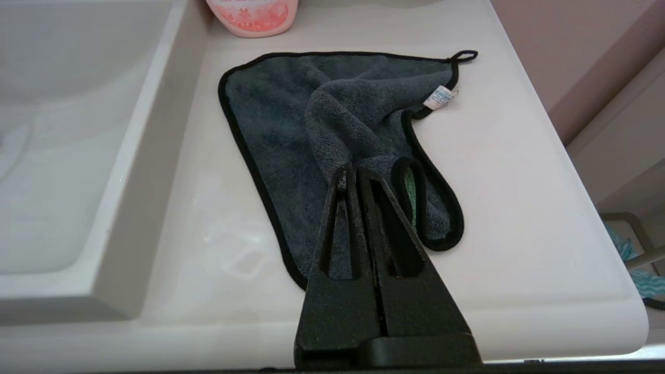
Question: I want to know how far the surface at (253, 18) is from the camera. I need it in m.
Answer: approx. 0.357 metres

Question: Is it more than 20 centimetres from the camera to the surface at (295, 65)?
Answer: yes

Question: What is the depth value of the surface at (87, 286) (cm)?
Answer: approx. 20.5 centimetres

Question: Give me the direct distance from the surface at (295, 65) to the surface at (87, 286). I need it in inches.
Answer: approx. 10.7 inches

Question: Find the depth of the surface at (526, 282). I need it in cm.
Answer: approx. 25.2 centimetres

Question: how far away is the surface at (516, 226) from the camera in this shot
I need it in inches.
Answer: approx. 10.8 inches

